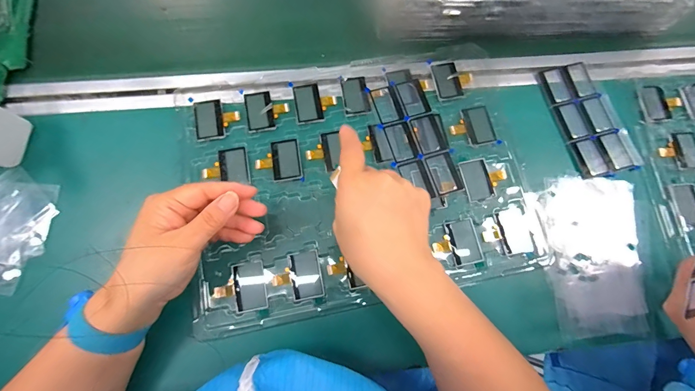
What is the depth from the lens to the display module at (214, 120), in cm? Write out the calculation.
Opposite edges: (194, 118), (240, 118)
True size across the line of sight ≈ 5.2 cm
Size in pixels = 240 - 194 = 46 px
Focal length ≈ 330 px
Depth = focal length · true size / size in pixels = 330 · 5.2 / 46 = 37.3 cm
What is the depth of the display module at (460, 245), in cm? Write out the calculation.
Opposite edges: (454, 221), (465, 265)
True size across the line of sight ≈ 4.8 cm
Size in pixels = √((465 - 454)² + (265 - 221)²) = 45 px
Depth = focal length · true size / size in pixels = 330 · 4.8 / 45 = 35.2 cm
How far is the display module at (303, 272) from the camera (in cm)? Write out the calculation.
Opposite edges: (299, 252), (310, 299)
True size across the line of sight ≈ 4.8 cm
Size in pixels = √((310 - 299)² + (299 - 252)²) = 48 px
Depth = focal length · true size / size in pixels = 330 · 4.8 / 48 = 33.0 cm
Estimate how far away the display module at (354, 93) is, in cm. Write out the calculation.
Opposite edges: (351, 77), (358, 114)
True size across the line of sight ≈ 4.3 cm
Size in pixels = √((358 - 351)² + (114 - 77)²) = 38 px
Depth = focal length · true size / size in pixels = 330 · 4.3 / 38 = 37.3 cm
